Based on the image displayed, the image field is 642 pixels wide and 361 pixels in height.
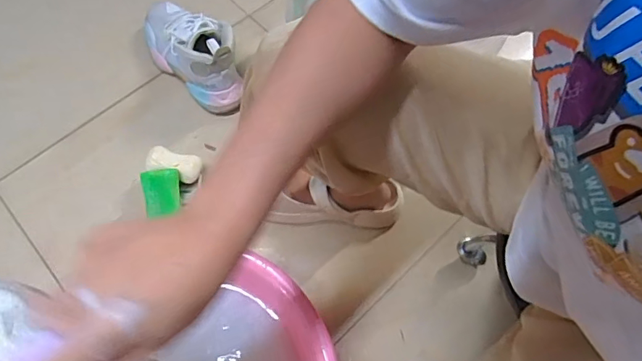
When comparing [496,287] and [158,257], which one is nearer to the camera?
[158,257]

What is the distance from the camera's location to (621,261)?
0.860 ft

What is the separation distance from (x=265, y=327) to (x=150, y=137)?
428mm

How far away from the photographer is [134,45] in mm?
953

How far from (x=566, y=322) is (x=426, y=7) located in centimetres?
32.5

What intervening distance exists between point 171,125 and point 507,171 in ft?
2.04

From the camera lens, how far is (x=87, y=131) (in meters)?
0.87

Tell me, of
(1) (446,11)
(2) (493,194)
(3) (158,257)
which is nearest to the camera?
(3) (158,257)

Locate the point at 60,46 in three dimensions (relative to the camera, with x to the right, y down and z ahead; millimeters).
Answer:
(-568, -291, 967)

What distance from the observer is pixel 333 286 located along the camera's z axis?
0.78 m

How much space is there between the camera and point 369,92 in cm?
33.4

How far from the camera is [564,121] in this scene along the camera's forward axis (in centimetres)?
28.0

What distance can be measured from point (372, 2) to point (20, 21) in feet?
3.28

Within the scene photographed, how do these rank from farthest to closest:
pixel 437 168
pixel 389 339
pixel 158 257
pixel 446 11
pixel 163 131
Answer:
pixel 163 131 > pixel 389 339 > pixel 437 168 > pixel 446 11 > pixel 158 257

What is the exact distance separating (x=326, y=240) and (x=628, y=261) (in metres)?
0.57

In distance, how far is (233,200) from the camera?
0.29 metres

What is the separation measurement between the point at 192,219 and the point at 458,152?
27.6 cm

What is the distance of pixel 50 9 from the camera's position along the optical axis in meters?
0.98

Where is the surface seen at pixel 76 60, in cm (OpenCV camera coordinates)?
(-52.5, -25.7, 95.7)

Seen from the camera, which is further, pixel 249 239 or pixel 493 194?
pixel 493 194

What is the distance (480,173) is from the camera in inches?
19.02

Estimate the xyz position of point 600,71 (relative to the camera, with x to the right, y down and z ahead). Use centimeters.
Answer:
(13.6, -5.4, 23.7)

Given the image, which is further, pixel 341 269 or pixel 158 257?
pixel 341 269
